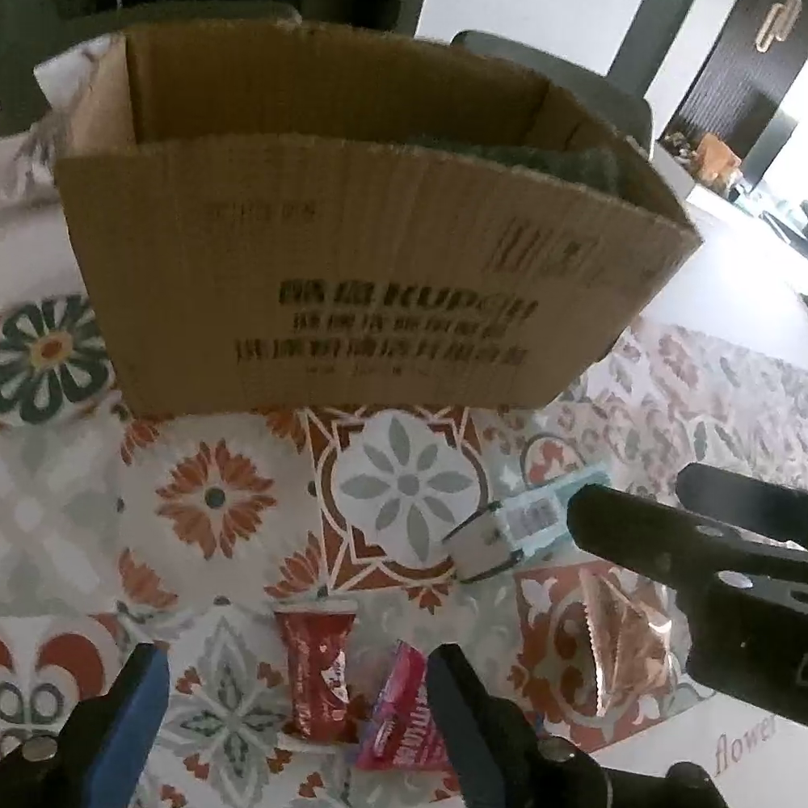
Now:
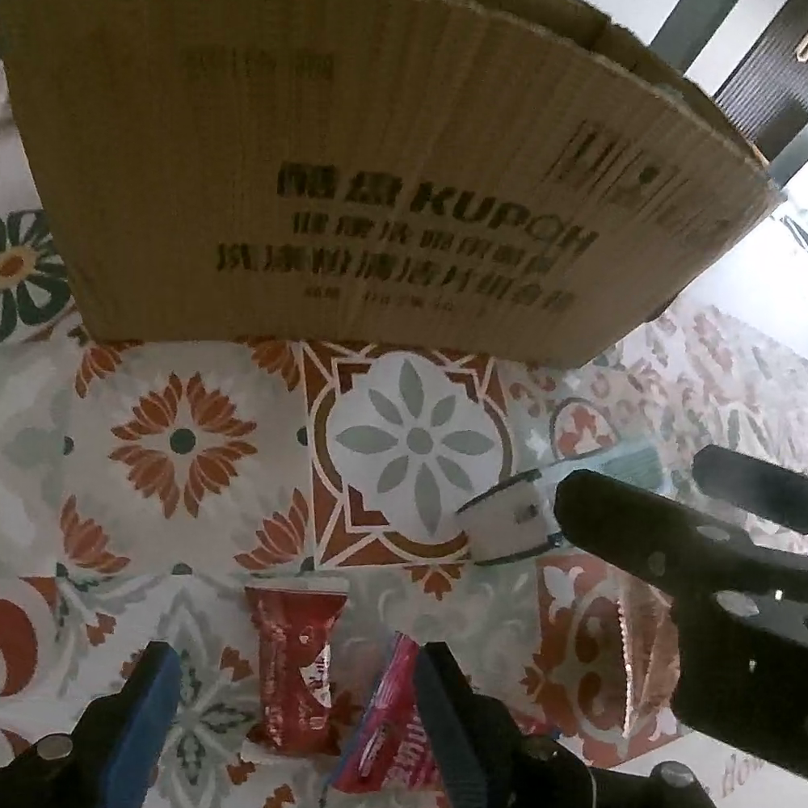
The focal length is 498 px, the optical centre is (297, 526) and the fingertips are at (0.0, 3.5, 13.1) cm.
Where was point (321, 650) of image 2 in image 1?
[337, 657]
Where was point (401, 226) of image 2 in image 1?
[377, 317]
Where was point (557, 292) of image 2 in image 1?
[513, 349]
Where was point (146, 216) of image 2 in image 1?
[179, 324]
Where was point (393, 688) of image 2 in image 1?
[398, 686]
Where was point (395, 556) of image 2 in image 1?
[393, 580]
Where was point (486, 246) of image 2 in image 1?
[447, 323]
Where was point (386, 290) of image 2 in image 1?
[371, 364]
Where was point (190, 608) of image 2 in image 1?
[230, 632]
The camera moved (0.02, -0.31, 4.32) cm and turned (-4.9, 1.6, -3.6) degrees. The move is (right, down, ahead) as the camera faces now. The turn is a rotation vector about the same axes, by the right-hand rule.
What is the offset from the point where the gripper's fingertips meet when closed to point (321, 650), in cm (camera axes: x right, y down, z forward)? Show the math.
Same point in image 1: (337, 657)
Lens distortion: small
With the camera's turn undone = (337, 657) rotated by (4.9, -1.6, 3.6) degrees = (316, 614)
Parallax in y = 614 - 650 = -36 px
Pixels from centre = 614 - 526 = 88 px
Depth = (focal length × move down - pixels from centre × move ahead) / parallax = (498 × (-0.31) - 88 × 4.32) / (-36) = (-154.38 - 380.16) / (-36) = -534.54 / (-36) = 14.8 cm
Right of the camera = (x - centre x) × depth / focal length = (321 - 297) × 14.8 / 498 = 0.7 cm
Down from the camera = (y - centre y) × depth / focal length = (650 - 526) × 14.8 / 498 = 3.7 cm
From the fingertips = (right, down, depth) - fingertips = (0.7, 3.7, 14.8) - (0.0, 3.5, 13.1) = (0.7, 0.2, 1.7) cm
Between the fingers? no
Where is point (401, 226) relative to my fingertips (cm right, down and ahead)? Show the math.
Same point in image 1: (377, 317)
Lens distortion: too large to triangulate
Estimated depth ≈ 12.7 cm
Right of the camera ≈ 3.1 cm
Down from the camera ≈ -9.0 cm
From the fingertips = (right, down, depth) - fingertips = (3.1, -9.0, 12.7) - (0.0, 3.5, 13.1) = (3.1, -12.5, -0.4) cm
Between the fingers? no
